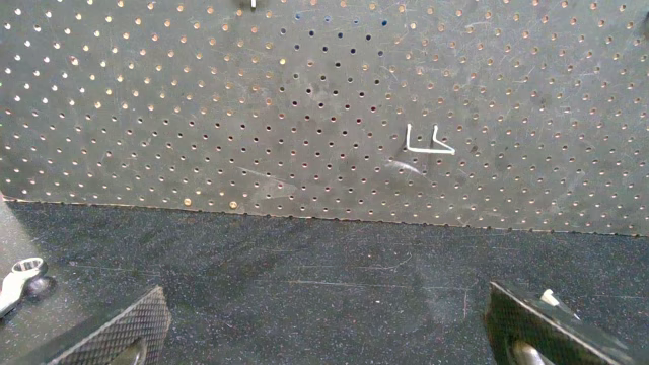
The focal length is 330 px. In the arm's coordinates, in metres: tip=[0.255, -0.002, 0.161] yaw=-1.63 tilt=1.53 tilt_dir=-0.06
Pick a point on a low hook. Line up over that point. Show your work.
Low hook: at (423, 150)
Where the gripper would land: below the image
Error right in the image ~ 0.096 m
Error up in the image ~ 0.252 m
Image right, in the arm's axes = (cos(yaw), sin(yaw)) = (cos(-1.63), sin(-1.63)) = (-0.059, -0.998)
Image up, in the arm's axes = (-sin(yaw), cos(yaw)) = (0.998, -0.059)
Move = error right * image right + error up * image up = 0.096 * (-0.059, -0.998) + 0.252 * (0.998, -0.059) = (0.246, -0.111) m
Goal = tip + move = (0.255, -0.002) + (0.246, -0.111) = (0.501, -0.113) m
Length of the move = sqrt(0.246**2 + (-0.111)**2) = 0.270 m
Lined up already (within 0.02 m)? 0.270 >= 0.02, so no
